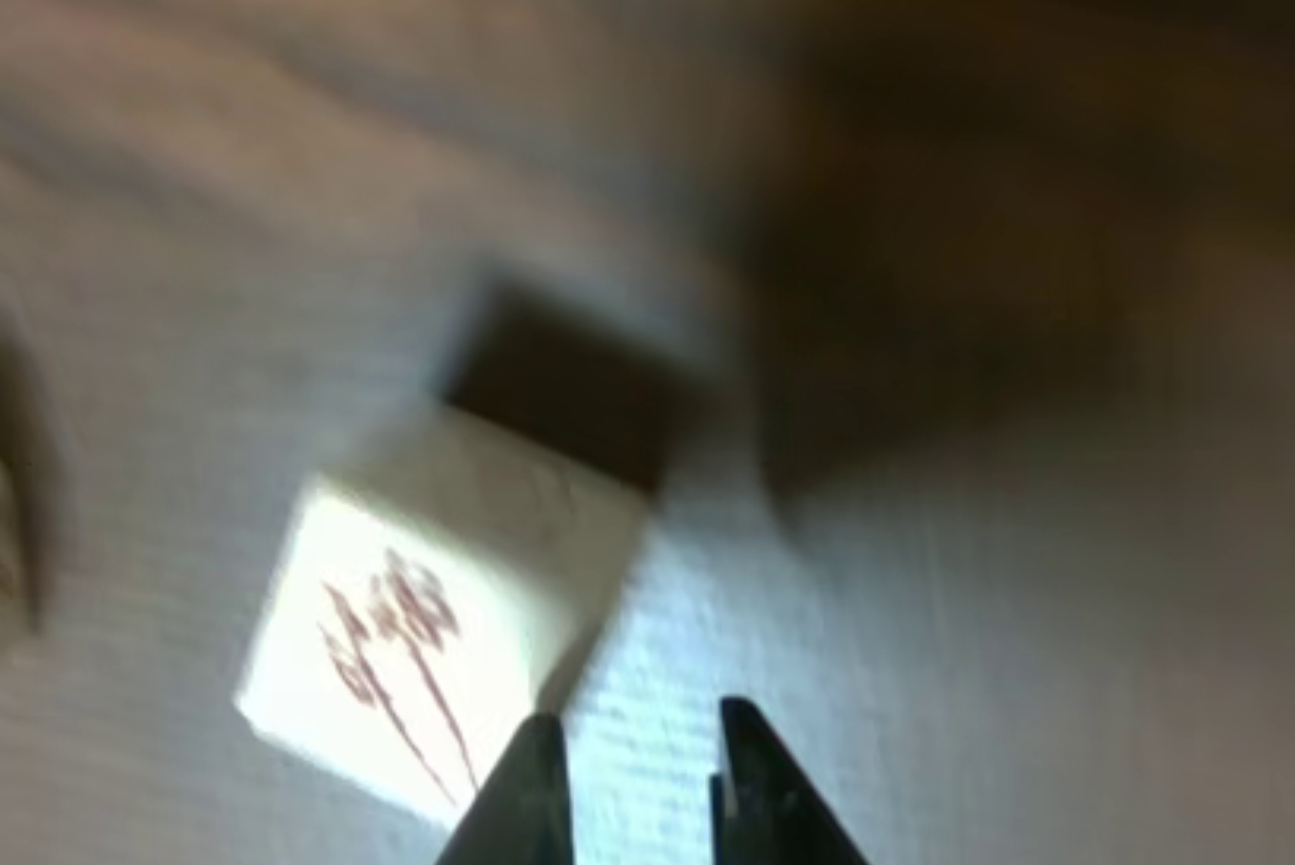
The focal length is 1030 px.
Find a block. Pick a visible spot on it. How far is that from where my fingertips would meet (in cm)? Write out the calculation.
Where the fingertips would meet: at (608, 797), depth ≈ 9.5 cm
Block: at (463, 546), depth ≈ 9.4 cm
Forward = object depth - fingertip depth = 9.4 - 9.5 = -0.1 cm
Right of the fingertips ≈ -1.3 cm
Down from the fingertips ≈ -2.3 cm
Distance = √(forward² + right² + down²) = √((-0.1)² + (-1.3)² + (-2.3)²) = 2.6 cm
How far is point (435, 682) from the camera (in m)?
0.10
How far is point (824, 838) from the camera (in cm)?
6.8
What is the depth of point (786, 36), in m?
0.10
